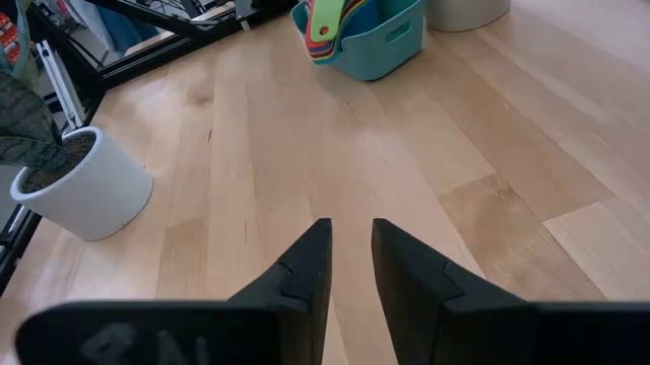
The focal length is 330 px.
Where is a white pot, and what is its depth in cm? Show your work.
Position in the image: (82, 188)
Edge pixels: (53, 220), (118, 148)
Apparent size = sqrt((118 - 53)^2 + (220 - 148)^2) = 97 px
Actual size ≈ 8.7 cm
Distance from the camera = focal length * actual size / apparent size = 330 * 8.7 / 97 = 29.6 cm
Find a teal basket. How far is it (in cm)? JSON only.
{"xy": [384, 50], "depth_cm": 33.3}
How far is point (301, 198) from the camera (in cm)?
28.1
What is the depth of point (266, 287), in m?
0.063
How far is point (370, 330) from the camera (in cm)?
19.4
